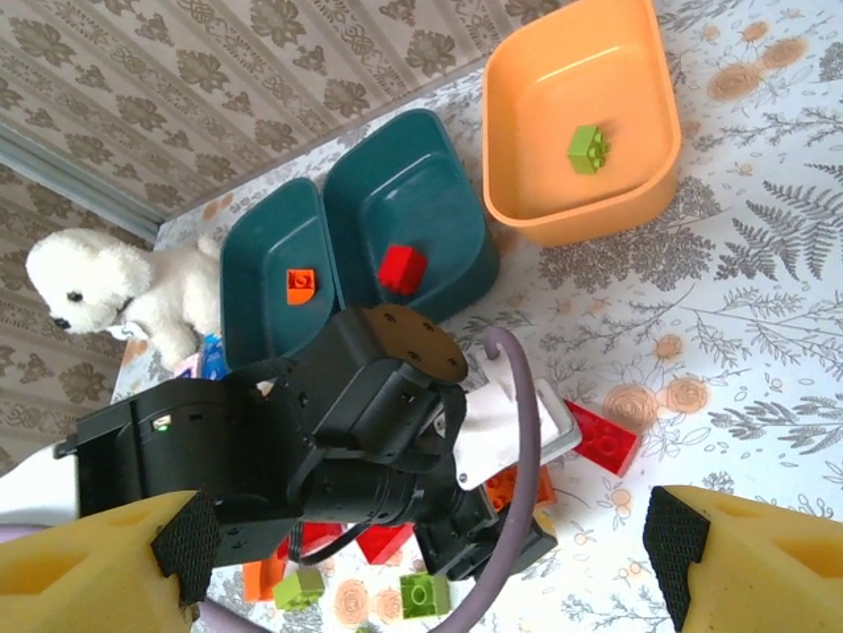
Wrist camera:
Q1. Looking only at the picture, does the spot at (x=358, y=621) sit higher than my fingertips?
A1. No.

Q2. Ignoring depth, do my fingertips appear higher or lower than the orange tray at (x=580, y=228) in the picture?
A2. The fingertips are lower in the picture.

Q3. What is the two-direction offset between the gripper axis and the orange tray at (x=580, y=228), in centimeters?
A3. Move the gripper 13.1 centimeters right and 4.4 centimeters down.

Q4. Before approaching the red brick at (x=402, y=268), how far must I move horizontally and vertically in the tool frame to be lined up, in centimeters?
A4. To center the red brick at (x=402, y=268) on the tool axis, the gripper moves 2.1 centimeters left and 10.6 centimeters down.

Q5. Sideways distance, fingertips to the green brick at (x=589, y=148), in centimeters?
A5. 15.0 centimeters right, more or less.

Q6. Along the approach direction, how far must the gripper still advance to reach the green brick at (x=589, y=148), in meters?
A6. 0.410 meters forward.

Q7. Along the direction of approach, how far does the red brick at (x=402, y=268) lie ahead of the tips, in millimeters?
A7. 425 millimeters or so.

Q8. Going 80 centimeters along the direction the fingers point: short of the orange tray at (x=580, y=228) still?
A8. no

